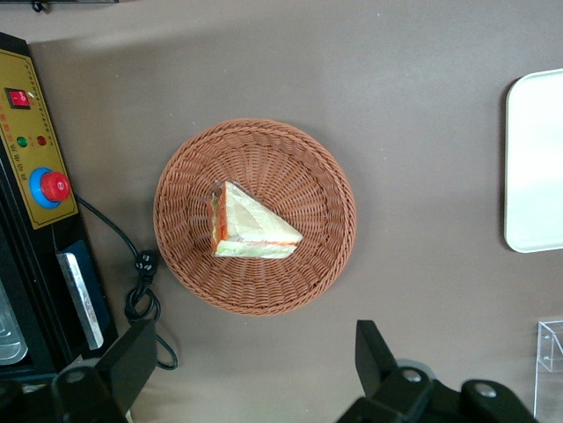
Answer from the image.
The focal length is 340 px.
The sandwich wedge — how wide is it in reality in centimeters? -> 12.3
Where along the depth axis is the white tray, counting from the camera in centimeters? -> 49.9
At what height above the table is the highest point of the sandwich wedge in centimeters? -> 13.6
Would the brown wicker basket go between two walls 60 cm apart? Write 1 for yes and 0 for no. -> 1
